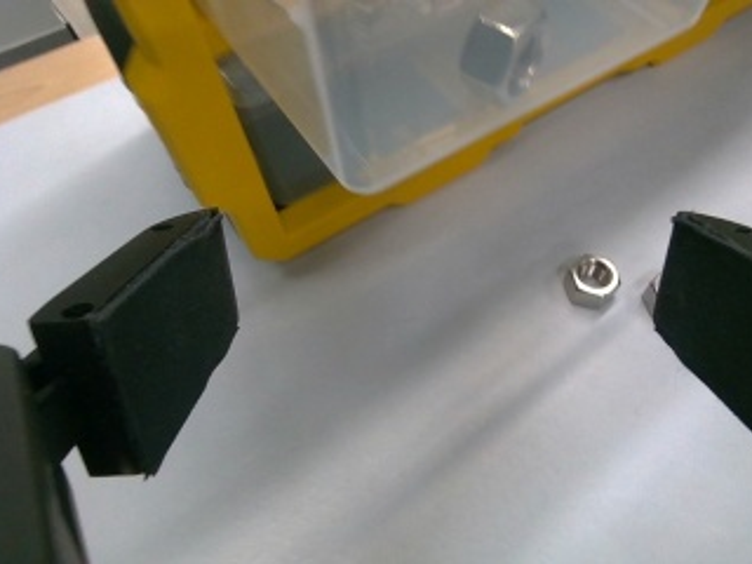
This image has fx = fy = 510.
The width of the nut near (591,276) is 0.9 inches.
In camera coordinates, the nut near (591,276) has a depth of 9.1 inches.
